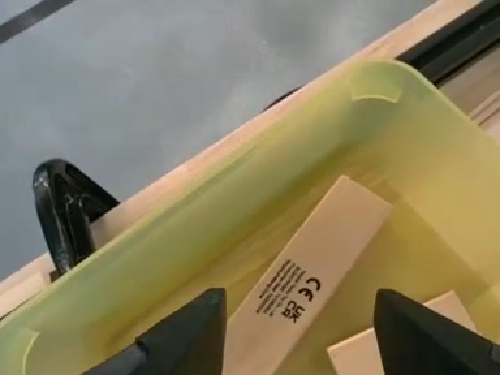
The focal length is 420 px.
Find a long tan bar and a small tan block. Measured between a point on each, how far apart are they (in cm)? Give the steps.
Long tan bar: pixel (298, 298), depth: about 18.1 cm
Small tan block: pixel (360, 373), depth: about 17.0 cm
Offset across the image: about 3.7 cm
Depth offset = 18.1 - 17.0 = 1.1 cm
Distance = sqrt(offset across the image^2 + depth offset^2) = sqrt(3.7^2 + 1.1^2) = 3.9 cm
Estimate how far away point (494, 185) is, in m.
0.15
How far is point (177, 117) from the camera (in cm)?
124.9
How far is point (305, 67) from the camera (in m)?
1.26
